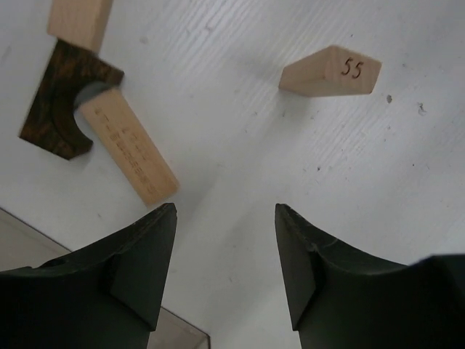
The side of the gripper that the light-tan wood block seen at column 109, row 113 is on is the left.
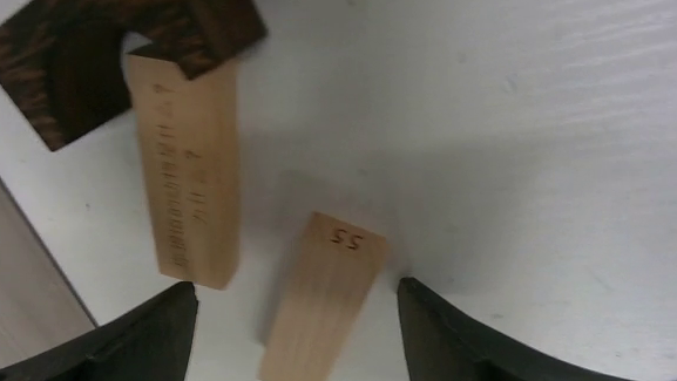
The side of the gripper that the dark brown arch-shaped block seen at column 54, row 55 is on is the left.
